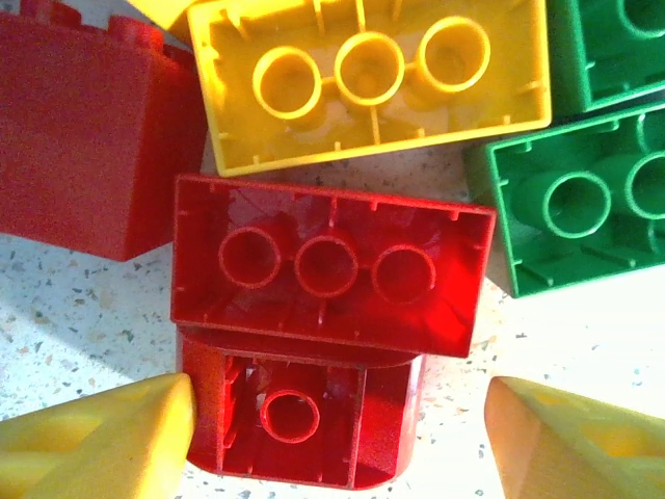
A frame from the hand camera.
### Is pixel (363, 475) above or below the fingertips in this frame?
Below.

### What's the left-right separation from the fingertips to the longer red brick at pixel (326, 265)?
Left by 0.003 meters.

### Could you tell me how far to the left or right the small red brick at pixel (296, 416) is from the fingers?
Left by 0.010 meters.

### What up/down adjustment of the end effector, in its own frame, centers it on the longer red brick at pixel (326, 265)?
Up by 0.030 meters.

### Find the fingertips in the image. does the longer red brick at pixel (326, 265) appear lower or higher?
Higher.

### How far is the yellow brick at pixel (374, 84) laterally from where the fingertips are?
Right by 0.007 meters.

